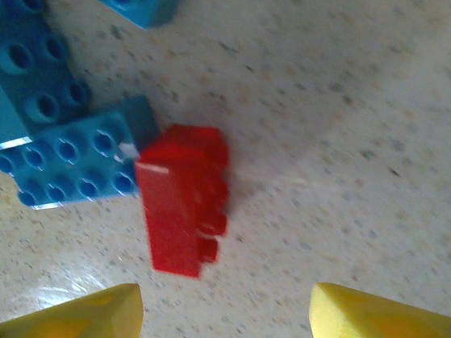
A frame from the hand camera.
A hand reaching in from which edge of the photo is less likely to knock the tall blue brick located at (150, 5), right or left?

right

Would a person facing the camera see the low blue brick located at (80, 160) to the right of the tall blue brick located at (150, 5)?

yes

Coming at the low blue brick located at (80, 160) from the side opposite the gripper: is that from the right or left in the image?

left

